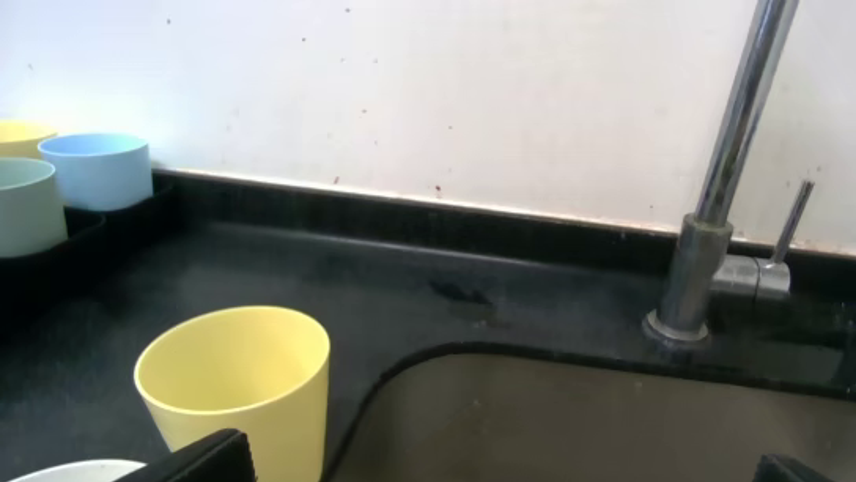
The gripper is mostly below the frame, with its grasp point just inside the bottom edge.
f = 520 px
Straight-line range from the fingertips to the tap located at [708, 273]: 0.33 metres.
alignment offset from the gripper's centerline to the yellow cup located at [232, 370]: Left by 0.14 metres, down by 0.08 metres.
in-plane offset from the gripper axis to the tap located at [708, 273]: Right by 0.15 metres, down by 0.10 metres.
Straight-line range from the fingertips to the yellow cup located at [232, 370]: 0.21 metres.
